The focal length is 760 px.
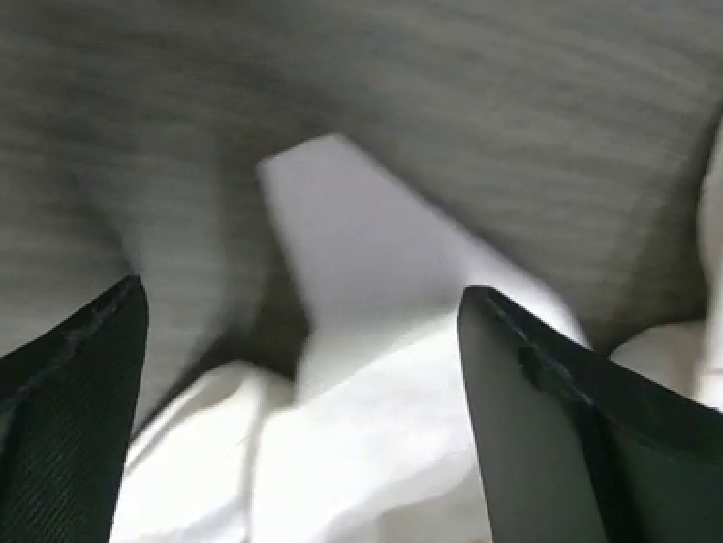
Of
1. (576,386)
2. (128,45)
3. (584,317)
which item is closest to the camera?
(576,386)

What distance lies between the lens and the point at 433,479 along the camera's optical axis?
0.671 ft

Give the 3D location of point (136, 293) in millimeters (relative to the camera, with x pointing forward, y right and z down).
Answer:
(138, -41, 4)

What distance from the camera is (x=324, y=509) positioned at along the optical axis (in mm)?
205

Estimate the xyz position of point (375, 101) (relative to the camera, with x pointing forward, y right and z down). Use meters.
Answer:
(0.152, 0.003, -0.034)

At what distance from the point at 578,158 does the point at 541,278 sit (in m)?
0.034

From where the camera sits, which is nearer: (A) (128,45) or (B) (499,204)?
(A) (128,45)

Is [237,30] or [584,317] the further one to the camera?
[584,317]

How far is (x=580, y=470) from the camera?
8.7 centimetres

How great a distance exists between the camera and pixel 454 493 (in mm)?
210

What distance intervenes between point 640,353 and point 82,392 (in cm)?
16.4

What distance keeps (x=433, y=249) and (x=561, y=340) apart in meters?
0.055

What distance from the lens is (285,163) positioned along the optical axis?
0.152m

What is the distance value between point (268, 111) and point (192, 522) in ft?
0.365

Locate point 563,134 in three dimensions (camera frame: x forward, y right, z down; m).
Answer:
(0.177, 0.047, -0.032)

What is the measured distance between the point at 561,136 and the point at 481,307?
0.207 ft

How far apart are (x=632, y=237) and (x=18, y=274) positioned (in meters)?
0.153

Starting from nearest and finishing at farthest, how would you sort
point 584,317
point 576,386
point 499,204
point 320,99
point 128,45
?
1. point 576,386
2. point 128,45
3. point 320,99
4. point 499,204
5. point 584,317

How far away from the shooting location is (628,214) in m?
0.201

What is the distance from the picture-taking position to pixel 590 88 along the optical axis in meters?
0.173

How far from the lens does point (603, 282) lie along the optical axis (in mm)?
212

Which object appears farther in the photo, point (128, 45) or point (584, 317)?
point (584, 317)

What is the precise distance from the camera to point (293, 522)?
206 mm
